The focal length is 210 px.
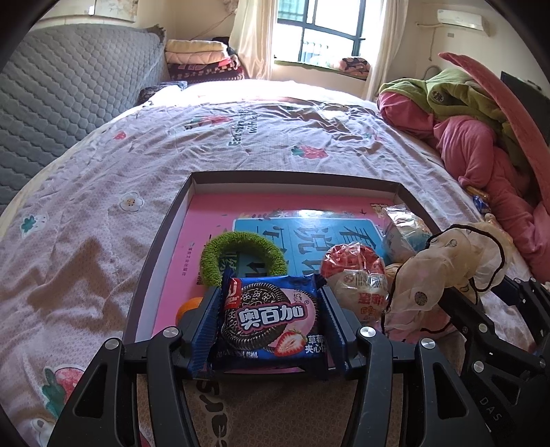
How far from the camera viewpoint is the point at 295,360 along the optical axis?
0.088 m

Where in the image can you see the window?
(319, 33)

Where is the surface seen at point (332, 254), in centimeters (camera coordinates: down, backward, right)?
(1.3, -14.1, 4.1)

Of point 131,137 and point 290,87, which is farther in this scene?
point 290,87

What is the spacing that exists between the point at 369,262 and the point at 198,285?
0.135 m

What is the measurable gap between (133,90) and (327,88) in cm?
236.9

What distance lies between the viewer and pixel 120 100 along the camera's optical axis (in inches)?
25.91

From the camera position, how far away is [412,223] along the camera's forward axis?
169mm

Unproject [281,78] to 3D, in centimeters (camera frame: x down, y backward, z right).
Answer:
(-195.0, -210.6, 12.3)

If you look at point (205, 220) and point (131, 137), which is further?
point (131, 137)

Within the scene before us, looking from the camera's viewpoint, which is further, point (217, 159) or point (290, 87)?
point (290, 87)

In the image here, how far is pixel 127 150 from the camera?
1.106 ft

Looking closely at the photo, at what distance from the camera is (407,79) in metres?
0.661

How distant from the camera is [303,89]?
0.961 m

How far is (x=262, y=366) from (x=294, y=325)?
2.6 cm

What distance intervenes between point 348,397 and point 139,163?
0.413m

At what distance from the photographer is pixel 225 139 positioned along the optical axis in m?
0.385

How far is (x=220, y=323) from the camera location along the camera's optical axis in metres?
0.103
